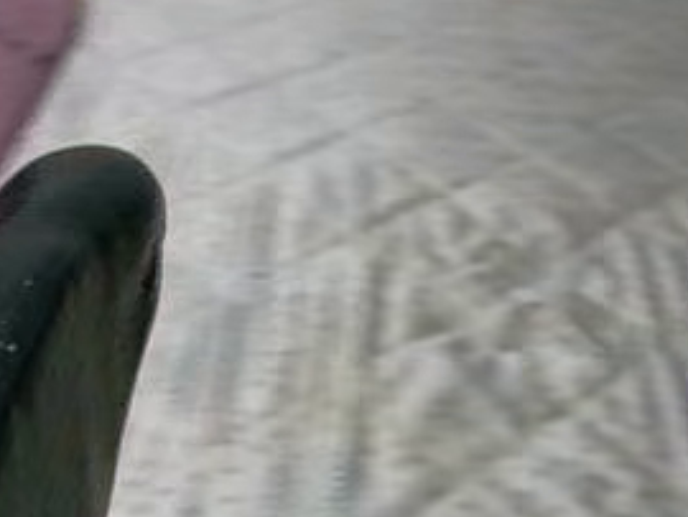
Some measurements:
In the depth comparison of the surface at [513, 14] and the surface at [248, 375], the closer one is the surface at [248, 375].
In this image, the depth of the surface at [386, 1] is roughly 99.0 cm.
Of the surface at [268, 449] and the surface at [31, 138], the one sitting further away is the surface at [31, 138].
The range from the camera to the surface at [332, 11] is 95.7 cm.
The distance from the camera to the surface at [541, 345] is 64.9 cm.
